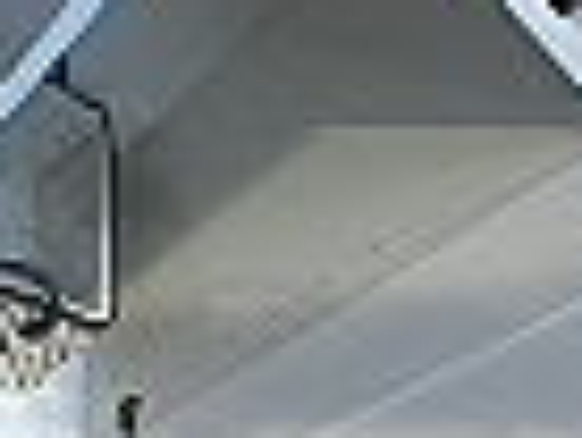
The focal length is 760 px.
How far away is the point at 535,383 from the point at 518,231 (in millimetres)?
129

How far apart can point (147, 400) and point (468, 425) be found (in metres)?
0.433

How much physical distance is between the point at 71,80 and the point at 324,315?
0.564 meters

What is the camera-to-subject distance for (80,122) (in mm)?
1122

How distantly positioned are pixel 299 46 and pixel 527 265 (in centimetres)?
45.9

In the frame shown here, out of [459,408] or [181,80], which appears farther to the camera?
[181,80]

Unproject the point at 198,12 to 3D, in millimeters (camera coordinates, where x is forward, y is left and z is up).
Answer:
(1053, 129, 278)

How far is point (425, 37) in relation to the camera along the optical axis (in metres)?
0.830

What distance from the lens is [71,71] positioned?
108.2 cm

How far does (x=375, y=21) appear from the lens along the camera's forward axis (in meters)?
0.897

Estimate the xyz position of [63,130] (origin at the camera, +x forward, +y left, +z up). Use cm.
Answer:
(112.2, 34.2, 13.3)

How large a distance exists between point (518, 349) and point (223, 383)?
1.101ft

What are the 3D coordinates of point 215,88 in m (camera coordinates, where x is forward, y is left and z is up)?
(1.073, 0.108, 0.180)

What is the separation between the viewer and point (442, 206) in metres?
0.720

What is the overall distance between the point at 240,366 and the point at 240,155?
285mm

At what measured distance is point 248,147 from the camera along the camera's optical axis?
96.7 cm

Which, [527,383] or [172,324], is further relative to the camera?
[172,324]

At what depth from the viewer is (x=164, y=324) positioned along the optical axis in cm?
94.1

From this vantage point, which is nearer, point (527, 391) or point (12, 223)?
point (527, 391)

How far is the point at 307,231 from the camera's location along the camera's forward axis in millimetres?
835

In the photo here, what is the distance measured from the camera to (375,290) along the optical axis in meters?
0.734
